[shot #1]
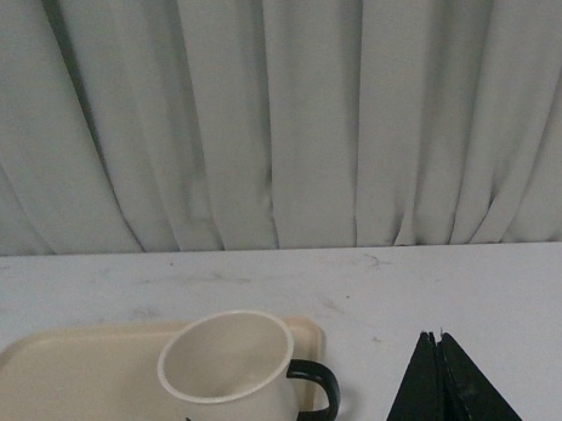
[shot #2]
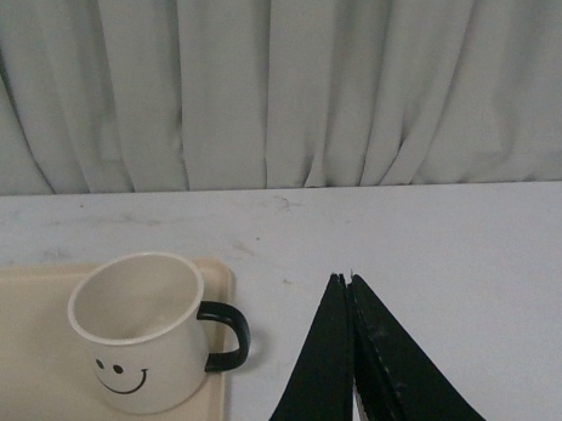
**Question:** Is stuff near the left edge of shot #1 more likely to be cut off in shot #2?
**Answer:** yes

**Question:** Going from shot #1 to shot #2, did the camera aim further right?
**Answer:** yes

